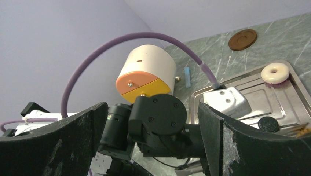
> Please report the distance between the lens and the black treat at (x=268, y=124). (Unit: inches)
16.3 in.
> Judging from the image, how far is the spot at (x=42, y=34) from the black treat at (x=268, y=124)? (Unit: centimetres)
89.0 cm.
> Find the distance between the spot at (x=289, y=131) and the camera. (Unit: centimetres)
38.8 cm.
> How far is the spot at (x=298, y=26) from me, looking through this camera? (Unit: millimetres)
533 mm.
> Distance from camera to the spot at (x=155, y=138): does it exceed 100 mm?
Yes.
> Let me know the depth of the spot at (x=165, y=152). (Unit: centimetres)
24.2 cm.
